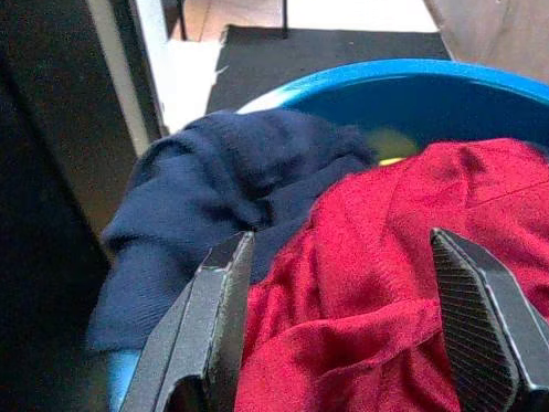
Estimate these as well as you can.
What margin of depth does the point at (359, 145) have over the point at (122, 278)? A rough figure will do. 11 cm
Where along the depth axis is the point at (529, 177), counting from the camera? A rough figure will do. 22 cm
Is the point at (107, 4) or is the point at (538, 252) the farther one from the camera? the point at (107, 4)
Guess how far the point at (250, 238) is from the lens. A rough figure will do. 10 cm
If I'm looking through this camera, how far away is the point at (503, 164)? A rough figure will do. 23 cm
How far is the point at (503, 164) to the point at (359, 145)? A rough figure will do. 9 cm
